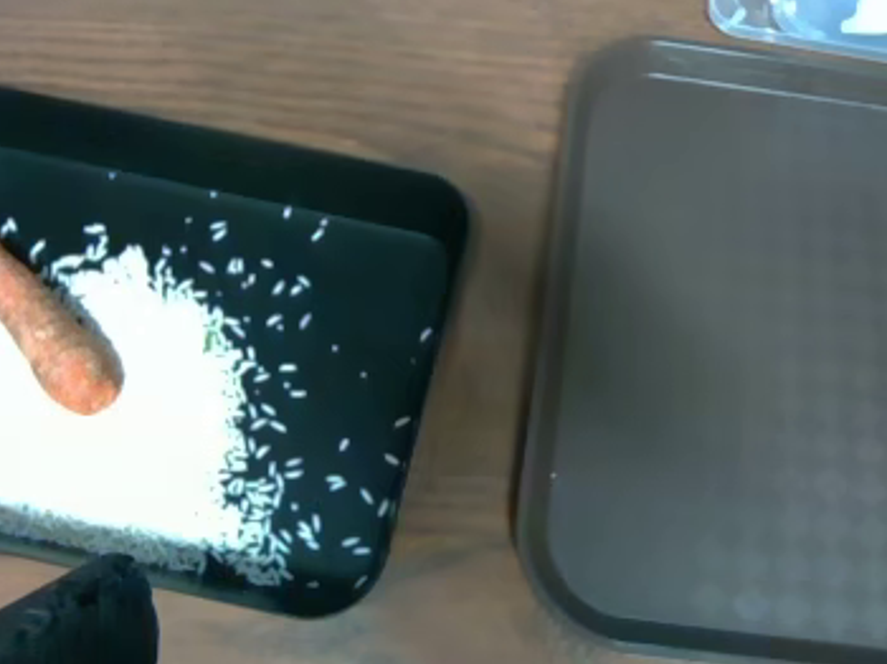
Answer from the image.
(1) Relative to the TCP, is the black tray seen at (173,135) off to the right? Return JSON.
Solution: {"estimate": false}
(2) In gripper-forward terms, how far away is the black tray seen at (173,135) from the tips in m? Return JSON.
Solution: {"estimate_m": 0.289}
